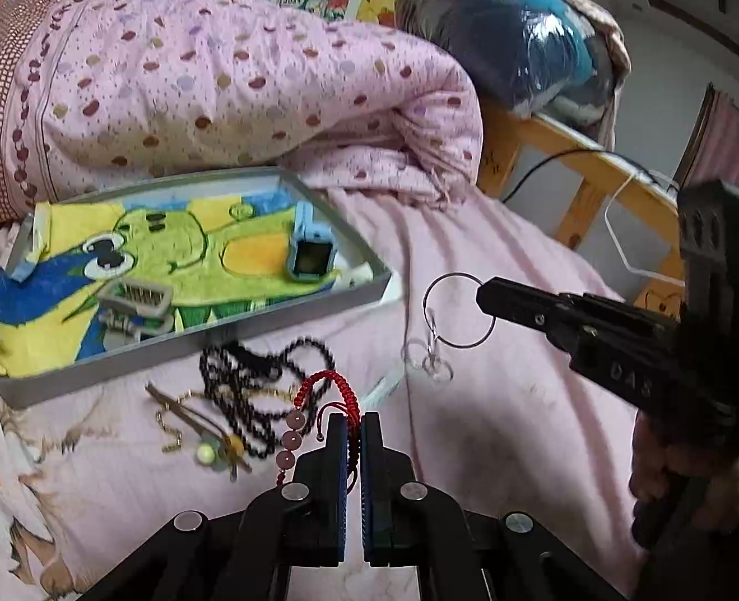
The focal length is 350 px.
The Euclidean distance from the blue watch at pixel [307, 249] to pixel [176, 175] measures 22 cm.
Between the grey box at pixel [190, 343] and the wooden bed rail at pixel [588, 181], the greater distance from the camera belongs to the wooden bed rail.
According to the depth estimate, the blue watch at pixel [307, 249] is 29 cm from the camera.
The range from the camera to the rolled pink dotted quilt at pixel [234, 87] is 31 cm.
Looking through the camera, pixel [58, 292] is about 22 cm away.
